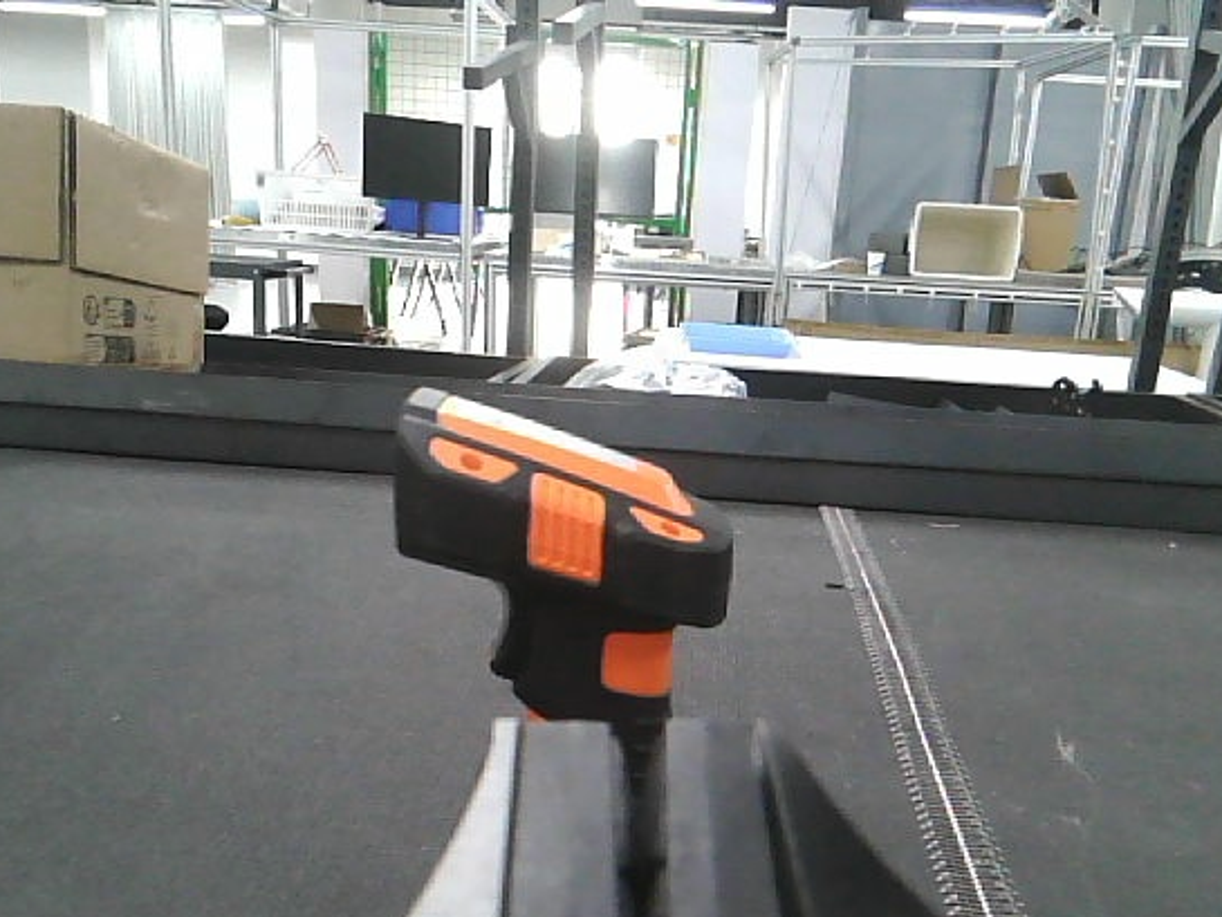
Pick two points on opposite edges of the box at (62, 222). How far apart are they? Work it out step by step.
Actual size ≈ 21.3 cm
Edges: (55, 360), (68, 113)
Size in the image = √((68 − 55)² + (360 − 113)²) = 247 px
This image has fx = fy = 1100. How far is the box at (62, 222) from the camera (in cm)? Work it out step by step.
Distance = focal length × actual size / size in the image = 1100 × 21.3 / 247 = 94.9 cm
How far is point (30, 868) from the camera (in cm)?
40.1
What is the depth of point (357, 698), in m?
0.545
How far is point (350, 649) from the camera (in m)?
0.600
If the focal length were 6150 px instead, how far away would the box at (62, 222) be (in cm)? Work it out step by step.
Distance = focal length × actual size / size in the image = 6150 × 21.3 / 247 = 530.3 cm
